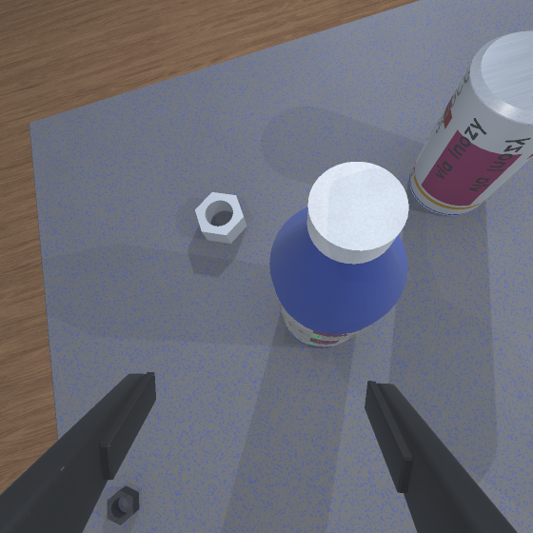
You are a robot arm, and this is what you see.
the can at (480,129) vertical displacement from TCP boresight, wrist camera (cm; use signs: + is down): -9.0
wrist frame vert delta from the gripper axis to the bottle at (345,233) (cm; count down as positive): -4.5
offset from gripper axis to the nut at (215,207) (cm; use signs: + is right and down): -5.0, -3.5
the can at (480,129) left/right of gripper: right
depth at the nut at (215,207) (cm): 30.9
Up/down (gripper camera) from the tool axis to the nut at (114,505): down
